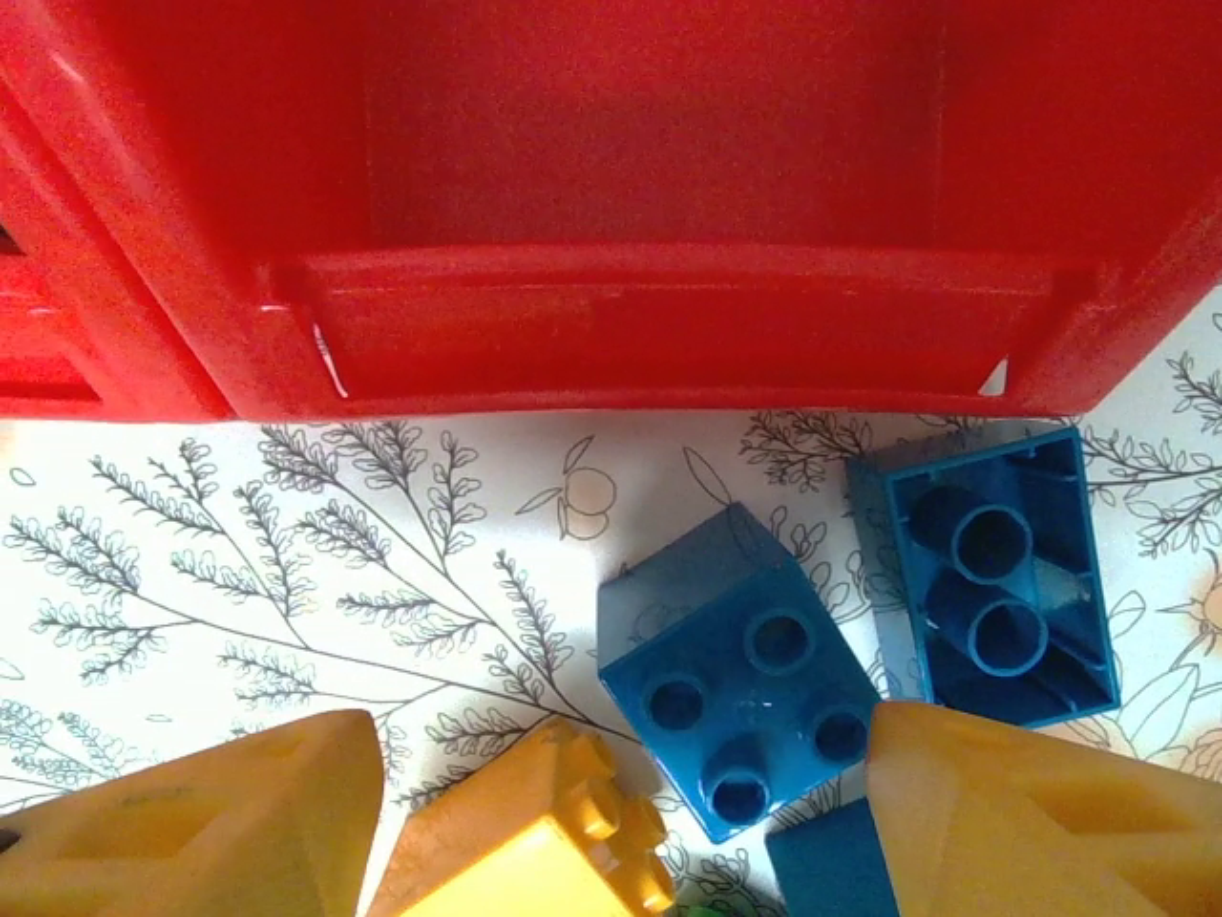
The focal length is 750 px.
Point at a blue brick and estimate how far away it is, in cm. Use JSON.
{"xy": [728, 667], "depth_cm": 10.1}
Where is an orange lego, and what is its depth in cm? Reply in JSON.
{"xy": [537, 839], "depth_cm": 11.2}
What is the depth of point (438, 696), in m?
0.14
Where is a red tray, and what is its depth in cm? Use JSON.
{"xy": [384, 205], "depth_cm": 12.5}
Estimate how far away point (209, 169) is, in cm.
7.4
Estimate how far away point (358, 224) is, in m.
0.12
